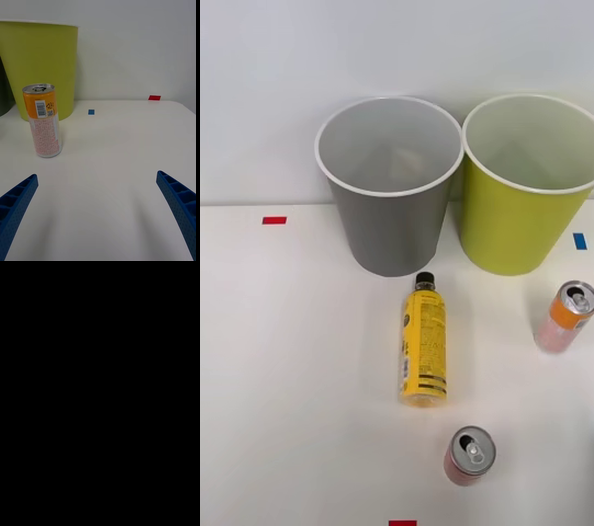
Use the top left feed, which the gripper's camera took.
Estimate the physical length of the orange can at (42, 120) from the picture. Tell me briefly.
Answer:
Taking its longest dimension, the orange can at (42, 120) measures about 5.5 in.
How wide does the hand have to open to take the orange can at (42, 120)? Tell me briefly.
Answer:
The physical width of the orange can at (42, 120) comes out to 2.0 in.
